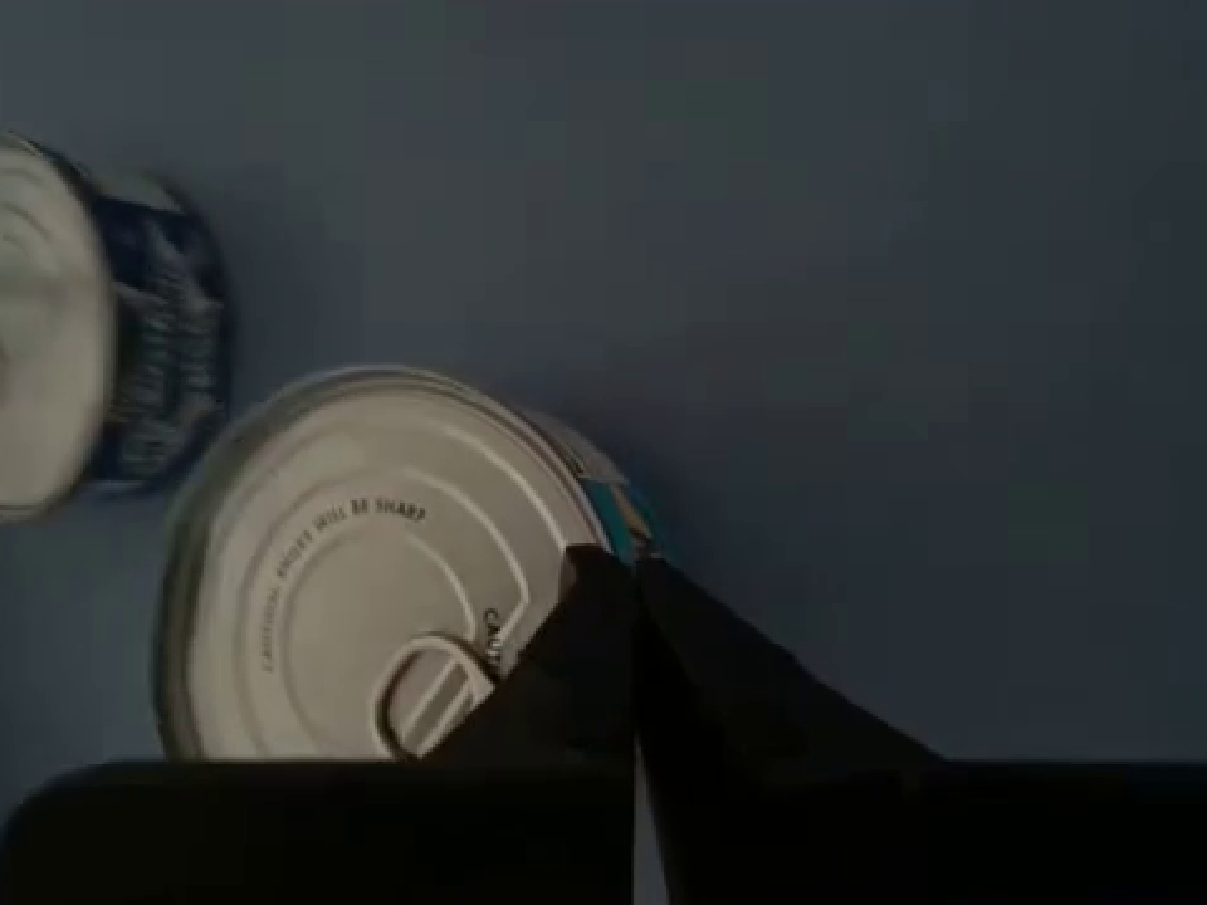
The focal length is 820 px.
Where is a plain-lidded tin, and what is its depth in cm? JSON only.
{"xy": [49, 275], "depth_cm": 16.9}
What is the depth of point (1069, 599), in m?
0.128
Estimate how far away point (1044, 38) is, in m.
0.125
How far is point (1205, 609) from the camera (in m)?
0.121
